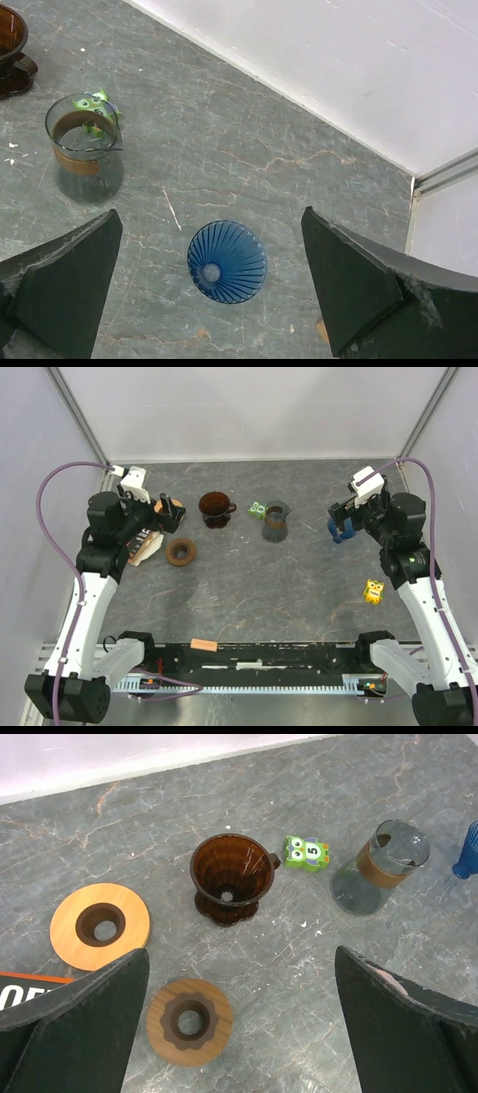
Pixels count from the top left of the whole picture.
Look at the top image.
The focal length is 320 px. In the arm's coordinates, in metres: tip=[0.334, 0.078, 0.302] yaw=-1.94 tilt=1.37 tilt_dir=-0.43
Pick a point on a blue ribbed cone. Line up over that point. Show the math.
Blue ribbed cone: at (226, 261)
Going straight down, the gripper lands at: (147, 297)
Offset right in the image ≈ 0.096 m
Offset up in the image ≈ 0.045 m
Image right, in the arm's axes = (cos(yaw), sin(yaw)) = (cos(-1.94), sin(-1.94)) = (-0.361, -0.933)
Image up, in the arm's axes = (-sin(yaw), cos(yaw)) = (0.933, -0.361)
Move = offset right * image right + offset up * image up = 0.096 * (-0.361, -0.933) + 0.045 * (0.933, -0.361) = (0.007, -0.106) m
Goal = tip + move = (0.334, 0.078) + (0.007, -0.106) = (0.341, -0.028) m
Length of the move = sqrt(0.007^2 + (-0.106)^2) = 0.106 m
Lined up to begin with (within 0.02 m)? 0.106 >= 0.02, so no
